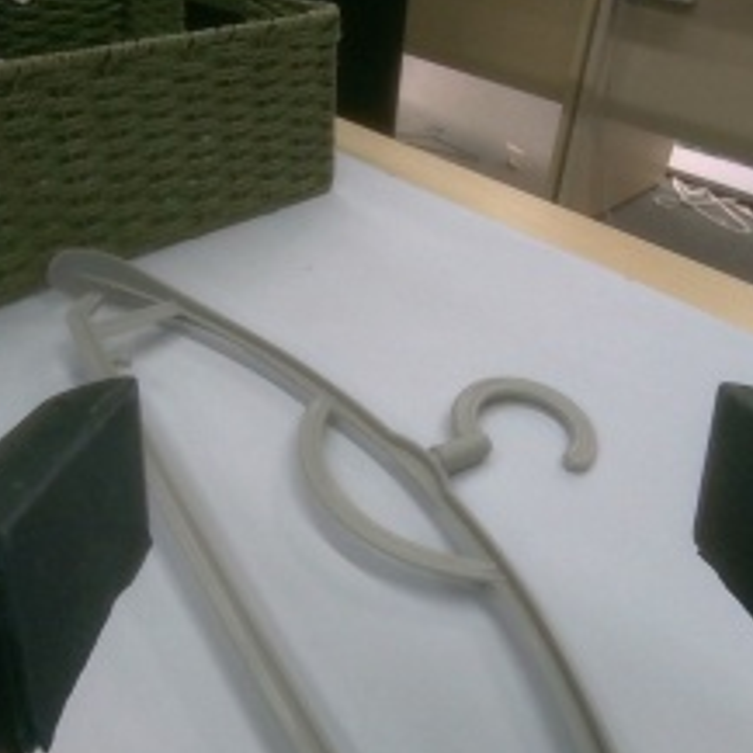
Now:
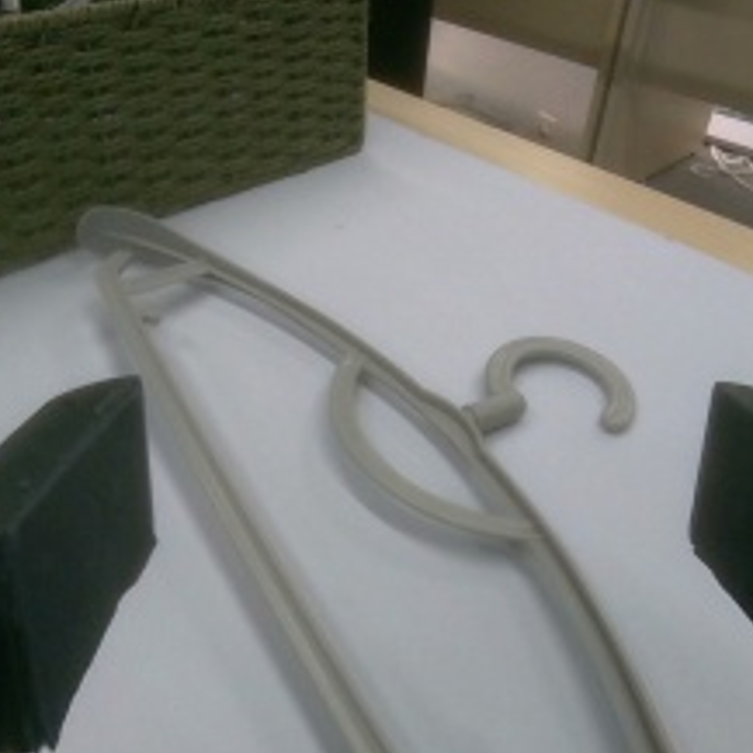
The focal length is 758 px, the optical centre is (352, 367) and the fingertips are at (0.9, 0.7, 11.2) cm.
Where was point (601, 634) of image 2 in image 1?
[563, 673]
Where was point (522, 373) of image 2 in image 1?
[487, 413]
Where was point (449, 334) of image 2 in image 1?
[415, 376]
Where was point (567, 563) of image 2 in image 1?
[531, 604]
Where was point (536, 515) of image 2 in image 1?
[500, 556]
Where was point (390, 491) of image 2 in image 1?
[357, 532]
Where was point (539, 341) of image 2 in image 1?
[504, 382]
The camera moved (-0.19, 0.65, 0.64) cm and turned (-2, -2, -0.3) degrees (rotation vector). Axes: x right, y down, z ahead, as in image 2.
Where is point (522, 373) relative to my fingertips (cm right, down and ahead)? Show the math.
In image 1: (487, 413)
Lens distortion: small, but there's too little parallax to triangulate reliably
Estimated depth ≈ 34.0 cm
Right of the camera = (x - centre x) * depth / focal length = (522 - 352) * 34.0 / 758 = 7.6 cm
Down from the camera = (y - centre y) * depth / focal length = (373 - 367) * 34.0 / 758 = 0.3 cm
Offset = (right, down, depth) - fingertips = (7.6, 0.3, 34.0) - (0.9, 0.7, 11.2) = (6.7, -0.4, 22.8) cm
If I closed now, would that point be between the fingertips? no
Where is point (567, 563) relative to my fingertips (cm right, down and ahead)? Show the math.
In image 1: (531, 604)
Lens distortion: small
Corrected for the turn = (531, 604) rotated by (2, 2, 0.3) degrees = (556, 578)
Disparity in y = 578 - 563 = 15 px
Pixels from centre = 578 - 367 = 211 px
Depth = (focal length * move down - pixels from centre * move ahead) / disparity = (758 * 0.65 - 211 * 0.64) / 15 = (492.7 - 135.04) / 15 = 357.66 / 15 = 23.8 cm
Right of the camera = (x - centre x) * depth / focal length = (567 - 352) * 23.8 / 758 = 6.8 cm
Down from the camera = (y - centre y) * depth / focal length = (563 - 367) * 23.8 / 758 = 6.2 cm
Offset = (right, down, depth) - fingertips = (6.8, 6.2, 23.8) - (0.9, 0.7, 11.2) = (5.9, 5.5, 12.6) cm
If I closed now, would that point be between the fingertips? no
